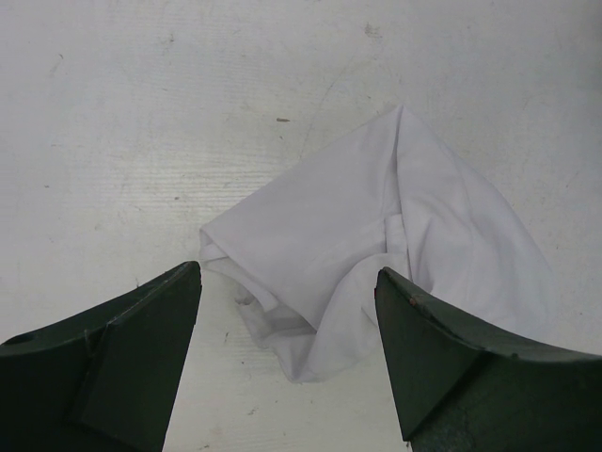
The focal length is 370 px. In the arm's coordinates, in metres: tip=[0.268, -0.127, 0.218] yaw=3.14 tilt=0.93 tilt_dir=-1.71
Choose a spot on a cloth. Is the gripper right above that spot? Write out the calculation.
Cloth: pixel (386, 198)
Where the gripper would land: (258, 255)
Gap right in the picture ≈ 0.126 m
Gap up in the picture ≈ 0.057 m
Picture right, in the arm's axes = (cos(yaw), sin(yaw)) = (cos(3.14), sin(3.14)) = (-1.000, 0.002)
Picture up, in the arm's axes = (-sin(yaw), cos(yaw)) = (-0.002, -1.000)
Move = gap right × picture right + gap up × picture up = 0.126 × (-1.000, 0.002) + 0.057 × (-0.002, -1.000) = (-0.126, -0.057) m
New position = tip + move = (0.268, -0.127) + (-0.126, -0.057) = (0.142, -0.184) m
Distance to move = √((-0.126)² + (-0.057)²) = 0.138 m
Lined up (within 0.02 m)? 0.138 ≥ 0.02, so no
